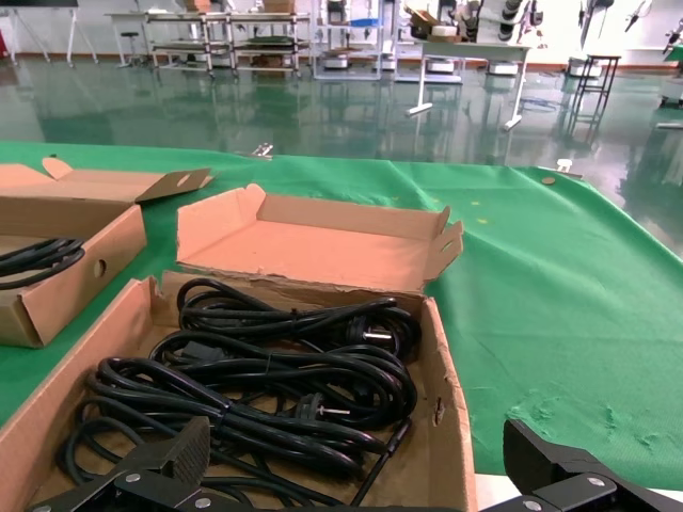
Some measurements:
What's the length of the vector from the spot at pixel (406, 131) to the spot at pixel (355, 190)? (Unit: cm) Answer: Approx. 267.9 centimeters
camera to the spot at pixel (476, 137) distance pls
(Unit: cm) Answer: Approx. 297.8 centimeters
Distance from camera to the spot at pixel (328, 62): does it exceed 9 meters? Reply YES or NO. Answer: NO
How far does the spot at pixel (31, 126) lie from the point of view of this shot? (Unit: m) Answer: Approx. 3.234 meters
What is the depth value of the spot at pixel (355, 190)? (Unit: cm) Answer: Approx. 60.6 centimeters
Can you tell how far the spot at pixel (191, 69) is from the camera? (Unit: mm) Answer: Approx. 4591 millimeters
